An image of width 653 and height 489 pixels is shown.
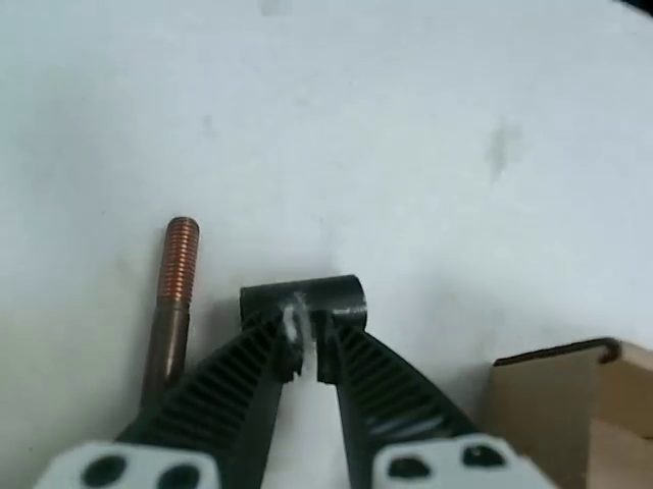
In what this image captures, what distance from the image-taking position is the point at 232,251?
0.494ft

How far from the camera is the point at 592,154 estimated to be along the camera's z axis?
19.7 cm

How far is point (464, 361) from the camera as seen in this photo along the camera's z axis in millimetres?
152

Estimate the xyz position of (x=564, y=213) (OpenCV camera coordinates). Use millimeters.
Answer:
(91, -13, 183)

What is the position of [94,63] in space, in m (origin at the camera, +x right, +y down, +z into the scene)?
(-0.087, -0.066, 0.167)

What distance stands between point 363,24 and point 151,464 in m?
0.19

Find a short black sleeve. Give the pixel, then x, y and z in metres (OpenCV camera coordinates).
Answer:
(301, 295), at (-0.009, 0.014, 0.127)

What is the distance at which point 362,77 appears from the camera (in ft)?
0.62

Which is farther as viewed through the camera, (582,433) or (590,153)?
(590,153)

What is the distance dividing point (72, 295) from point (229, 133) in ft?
0.24

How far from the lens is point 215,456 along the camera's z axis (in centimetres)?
7.9

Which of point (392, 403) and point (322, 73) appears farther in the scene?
point (322, 73)

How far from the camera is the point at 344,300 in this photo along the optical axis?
0.13 meters

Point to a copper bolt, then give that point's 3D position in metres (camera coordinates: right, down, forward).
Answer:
(171, 295), at (-0.047, 0.015, 0.134)

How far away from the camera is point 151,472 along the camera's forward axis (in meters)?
0.07

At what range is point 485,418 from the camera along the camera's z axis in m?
0.14

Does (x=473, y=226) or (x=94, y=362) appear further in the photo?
(x=473, y=226)

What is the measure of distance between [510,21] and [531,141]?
6.8 cm

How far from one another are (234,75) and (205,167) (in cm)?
4.2
